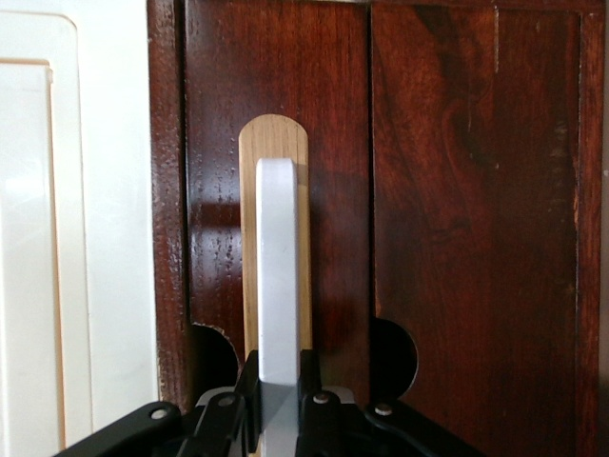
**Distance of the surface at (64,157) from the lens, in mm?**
154 mm

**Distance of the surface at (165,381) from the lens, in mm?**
161 mm

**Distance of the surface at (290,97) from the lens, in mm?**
157 mm

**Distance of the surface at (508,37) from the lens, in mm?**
162 mm

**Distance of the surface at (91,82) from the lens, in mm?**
153 mm

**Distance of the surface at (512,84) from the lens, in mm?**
163 mm

